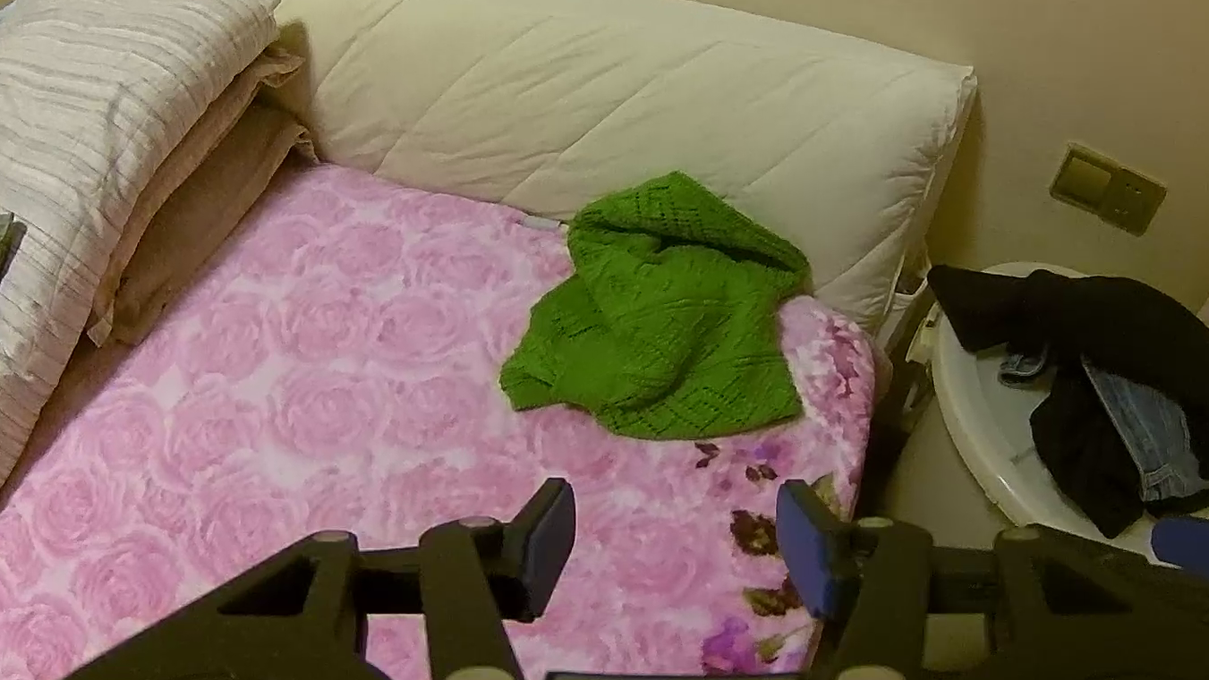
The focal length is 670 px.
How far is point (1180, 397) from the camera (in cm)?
55.3
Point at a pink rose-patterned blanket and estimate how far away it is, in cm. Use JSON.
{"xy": [319, 385], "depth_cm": 63.6}
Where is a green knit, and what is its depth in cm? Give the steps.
Position in the image: (661, 332)
Edges: (640, 437), (700, 185)
Apparent size = √((700 − 640)² + (437 − 185)²) = 259 px
Actual size ≈ 26.2 cm
Distance = focal length × actual size ÷ apparent size = 670 × 26.2 ÷ 259 = 67.8 cm
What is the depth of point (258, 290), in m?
0.712
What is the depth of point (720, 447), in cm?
61.6
